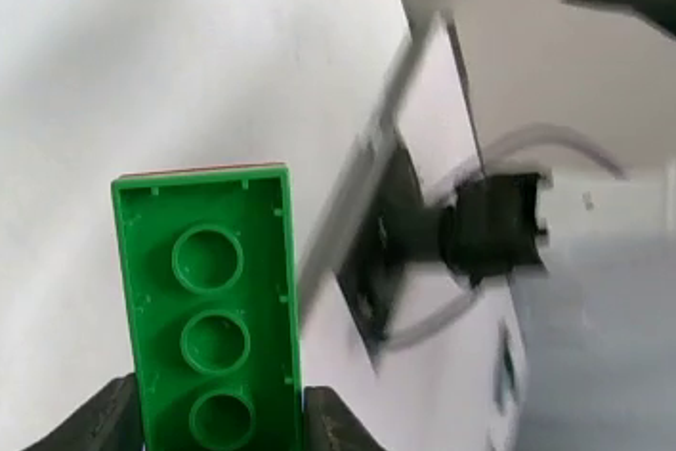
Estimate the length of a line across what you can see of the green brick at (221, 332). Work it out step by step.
Real size ≈ 3.1 cm
Edge pixels: (133, 339), (296, 327)
Apparent size = √((296 - 133)² + (339 - 327)²) = 163 px
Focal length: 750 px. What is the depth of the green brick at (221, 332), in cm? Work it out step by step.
Distance from the camera = focal length × real size / apparent size = 750 × 3.1 / 163 = 14.3 cm
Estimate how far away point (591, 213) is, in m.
0.55
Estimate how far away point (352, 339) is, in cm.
63.8
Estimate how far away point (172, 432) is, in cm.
14.7
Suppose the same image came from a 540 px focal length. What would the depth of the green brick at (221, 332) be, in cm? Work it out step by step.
Distance from the camera = focal length × real size / apparent size = 540 × 3.1 / 163 = 10.3 cm
